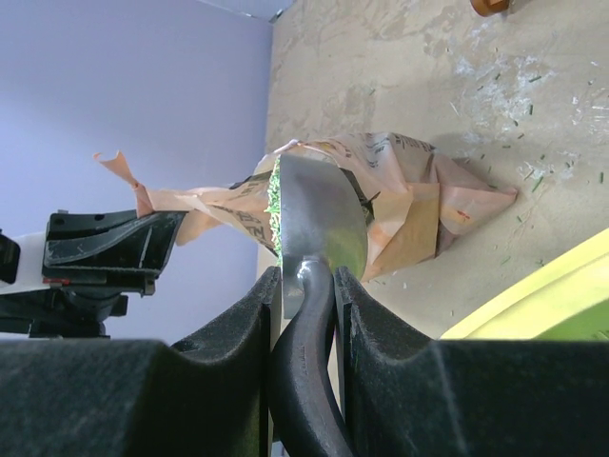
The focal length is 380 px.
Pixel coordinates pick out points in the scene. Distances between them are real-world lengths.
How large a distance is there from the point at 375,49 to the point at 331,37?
0.434 feet

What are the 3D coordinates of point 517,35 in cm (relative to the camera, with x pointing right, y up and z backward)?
(17.5, 16.8, -31.3)

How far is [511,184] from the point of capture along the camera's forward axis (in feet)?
1.034

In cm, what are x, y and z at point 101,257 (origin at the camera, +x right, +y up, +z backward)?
(-18.8, -2.2, -33.3)

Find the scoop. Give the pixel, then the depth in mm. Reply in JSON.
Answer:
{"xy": [319, 214], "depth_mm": 161}

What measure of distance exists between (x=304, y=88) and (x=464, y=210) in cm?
44.3

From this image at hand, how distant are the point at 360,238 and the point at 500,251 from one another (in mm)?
208

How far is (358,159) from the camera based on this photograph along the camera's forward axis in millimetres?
285

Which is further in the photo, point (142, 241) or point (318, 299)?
point (142, 241)

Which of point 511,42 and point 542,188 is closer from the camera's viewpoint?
point 542,188

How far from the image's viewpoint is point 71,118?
69.4 centimetres

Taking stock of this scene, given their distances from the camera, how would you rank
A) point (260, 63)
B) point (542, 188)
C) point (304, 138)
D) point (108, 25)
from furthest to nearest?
point (260, 63), point (108, 25), point (304, 138), point (542, 188)

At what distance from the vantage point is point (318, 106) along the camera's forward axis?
619mm

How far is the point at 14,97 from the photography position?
0.653m

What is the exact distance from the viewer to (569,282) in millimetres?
144

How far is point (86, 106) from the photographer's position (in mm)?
703

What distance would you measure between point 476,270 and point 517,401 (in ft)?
1.121

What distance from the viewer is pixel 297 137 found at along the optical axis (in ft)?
2.240
